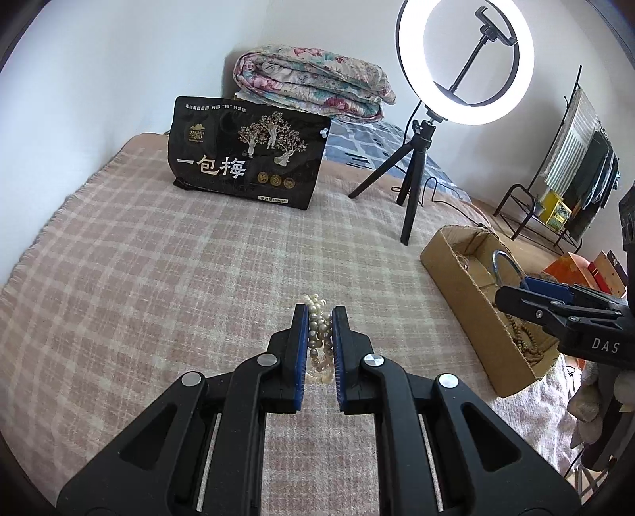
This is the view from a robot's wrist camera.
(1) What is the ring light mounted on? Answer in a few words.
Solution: A black tripod stand
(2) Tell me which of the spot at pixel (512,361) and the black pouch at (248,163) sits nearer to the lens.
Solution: That's the spot at pixel (512,361).
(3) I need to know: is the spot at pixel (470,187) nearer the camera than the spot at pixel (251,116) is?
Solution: nope
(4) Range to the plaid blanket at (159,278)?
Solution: Approximately 21.9 cm.
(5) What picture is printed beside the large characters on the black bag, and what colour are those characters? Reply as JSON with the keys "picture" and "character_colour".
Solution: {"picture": "trees", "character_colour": "white"}
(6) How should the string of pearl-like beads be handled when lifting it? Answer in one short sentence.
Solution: Grip it gently and lift slowly so the strand doesn't snag or break.
